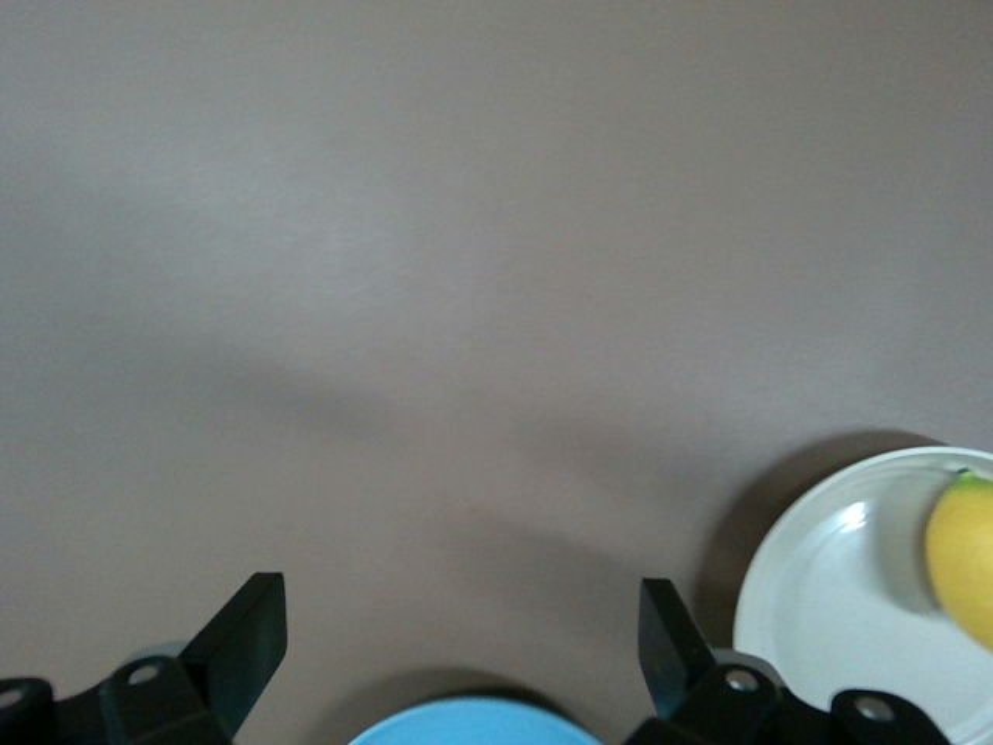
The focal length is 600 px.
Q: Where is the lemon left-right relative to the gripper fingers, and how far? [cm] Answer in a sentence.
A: I'd say 23.5 centimeters right.
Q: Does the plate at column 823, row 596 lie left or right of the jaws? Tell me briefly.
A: Easy: right.
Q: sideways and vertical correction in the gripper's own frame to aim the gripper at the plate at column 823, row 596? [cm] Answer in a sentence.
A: Shift 18.2 centimeters right and 6.8 centimeters down.
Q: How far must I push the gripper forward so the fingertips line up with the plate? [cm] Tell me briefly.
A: 15.0 centimeters forward.
